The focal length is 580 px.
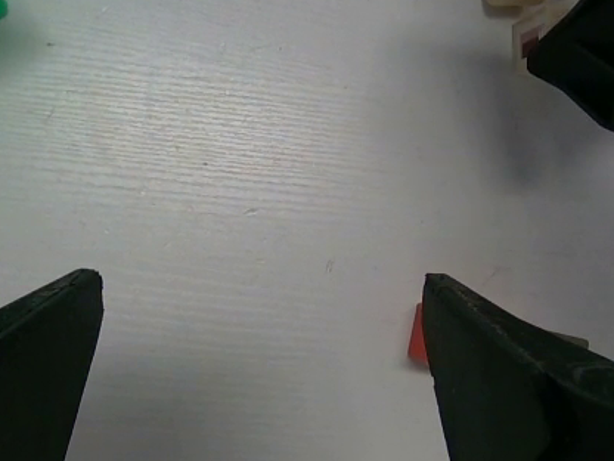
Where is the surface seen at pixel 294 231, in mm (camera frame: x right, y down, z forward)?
(-7, 0, 296)

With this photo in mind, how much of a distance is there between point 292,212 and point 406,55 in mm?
108

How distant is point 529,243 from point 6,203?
0.276 metres

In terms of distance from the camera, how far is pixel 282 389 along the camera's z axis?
29.2cm

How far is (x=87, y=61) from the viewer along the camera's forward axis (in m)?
0.268

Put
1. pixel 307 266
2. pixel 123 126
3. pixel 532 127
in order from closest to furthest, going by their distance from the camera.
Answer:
1. pixel 123 126
2. pixel 307 266
3. pixel 532 127

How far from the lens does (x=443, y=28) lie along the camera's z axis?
324 millimetres

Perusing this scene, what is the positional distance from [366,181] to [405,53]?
0.074 meters

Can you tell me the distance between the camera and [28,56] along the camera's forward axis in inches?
10.23

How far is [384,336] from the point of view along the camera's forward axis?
310mm

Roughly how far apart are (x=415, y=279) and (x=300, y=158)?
0.296 feet

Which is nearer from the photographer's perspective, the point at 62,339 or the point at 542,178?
the point at 62,339

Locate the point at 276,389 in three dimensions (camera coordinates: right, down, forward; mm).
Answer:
(-15, 79, 292)

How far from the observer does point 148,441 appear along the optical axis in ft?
0.894

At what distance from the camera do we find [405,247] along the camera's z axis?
314mm

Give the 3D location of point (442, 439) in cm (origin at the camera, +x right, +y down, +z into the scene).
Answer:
(7.3, 11.3, 31.7)

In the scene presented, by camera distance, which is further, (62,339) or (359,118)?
(359,118)

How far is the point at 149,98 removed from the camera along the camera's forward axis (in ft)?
0.906

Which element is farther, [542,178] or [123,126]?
[542,178]

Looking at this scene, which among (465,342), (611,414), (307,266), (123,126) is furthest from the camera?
(307,266)

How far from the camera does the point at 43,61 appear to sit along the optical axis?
262 millimetres

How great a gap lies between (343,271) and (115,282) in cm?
11.4

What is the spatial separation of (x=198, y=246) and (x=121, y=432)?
94 millimetres
